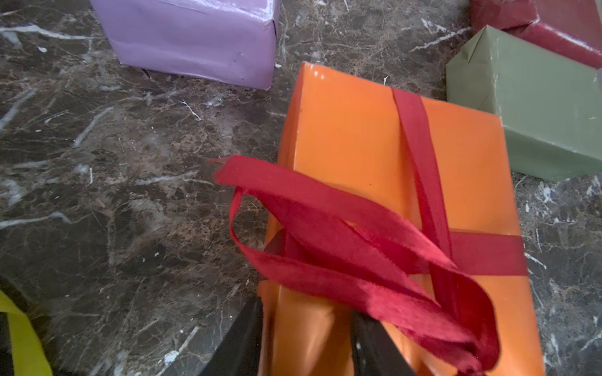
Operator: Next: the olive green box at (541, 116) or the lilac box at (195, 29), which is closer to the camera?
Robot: The lilac box is the nearer one.
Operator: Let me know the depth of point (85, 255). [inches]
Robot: 6.7 in or so.
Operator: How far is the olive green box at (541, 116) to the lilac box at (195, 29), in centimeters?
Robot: Around 34.6 cm, point to point.
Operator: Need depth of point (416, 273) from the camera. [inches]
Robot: Close to 3.9 in.
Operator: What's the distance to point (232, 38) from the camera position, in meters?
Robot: About 0.176 m.
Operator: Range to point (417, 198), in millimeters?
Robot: About 115 mm.
